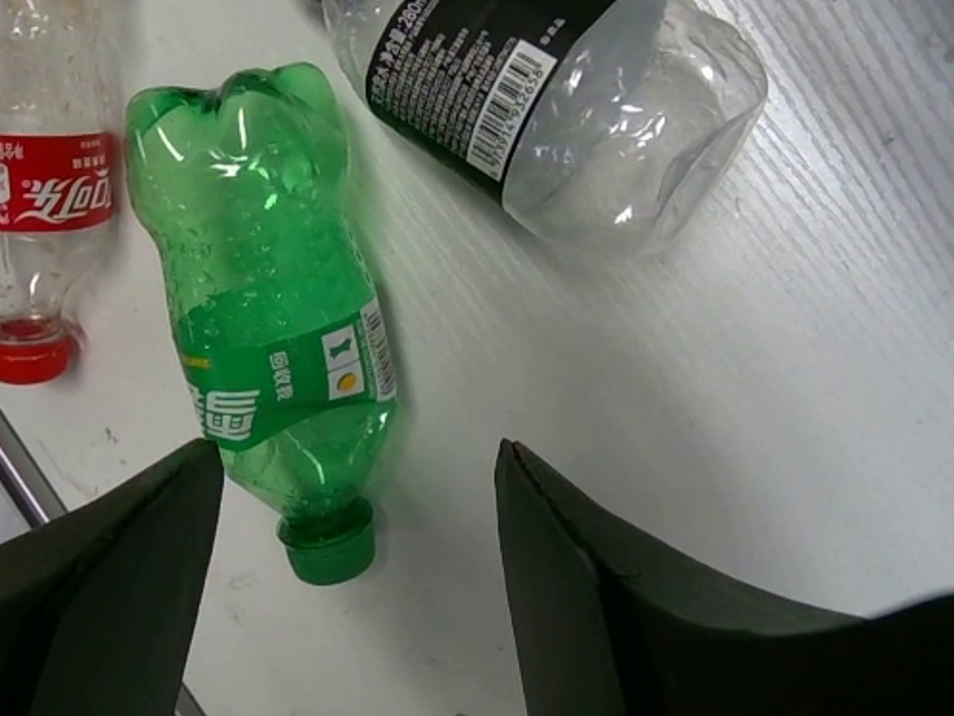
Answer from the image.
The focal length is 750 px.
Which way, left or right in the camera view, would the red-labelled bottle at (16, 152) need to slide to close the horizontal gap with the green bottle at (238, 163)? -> right
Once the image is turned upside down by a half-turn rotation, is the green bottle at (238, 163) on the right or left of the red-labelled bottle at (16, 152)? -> left
